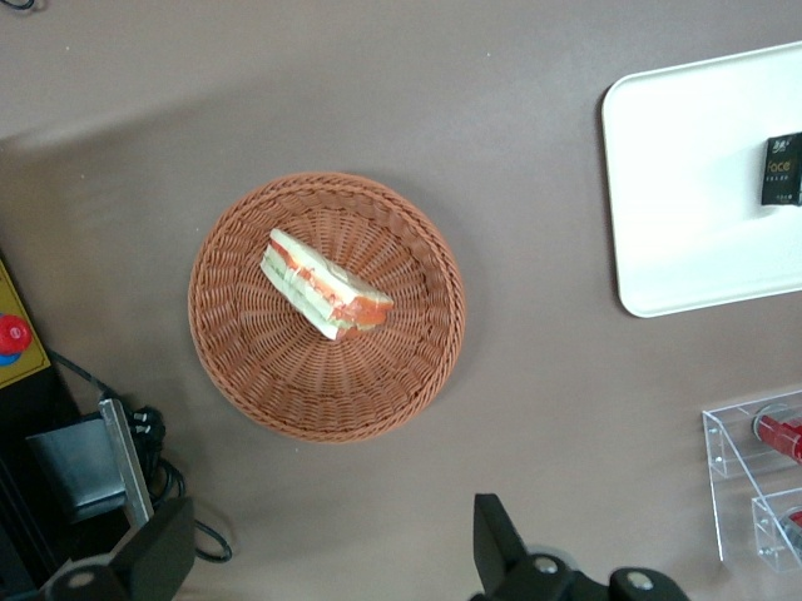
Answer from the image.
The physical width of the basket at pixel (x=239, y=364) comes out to 28.9 cm.
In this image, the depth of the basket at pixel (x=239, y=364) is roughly 54.8 cm.
